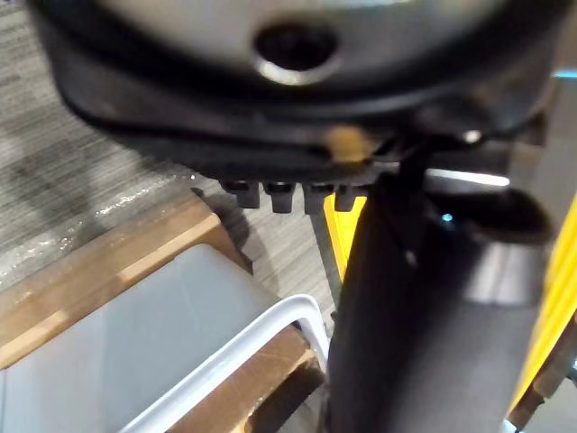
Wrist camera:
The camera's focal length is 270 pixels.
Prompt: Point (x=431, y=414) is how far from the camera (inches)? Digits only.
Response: 2.0

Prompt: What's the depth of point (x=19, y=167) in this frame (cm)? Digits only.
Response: 51.6

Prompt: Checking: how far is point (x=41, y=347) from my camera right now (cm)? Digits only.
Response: 48.3

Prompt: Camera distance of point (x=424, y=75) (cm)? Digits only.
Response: 4.1

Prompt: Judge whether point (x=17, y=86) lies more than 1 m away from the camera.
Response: No.

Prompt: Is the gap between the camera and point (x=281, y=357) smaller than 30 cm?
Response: No.

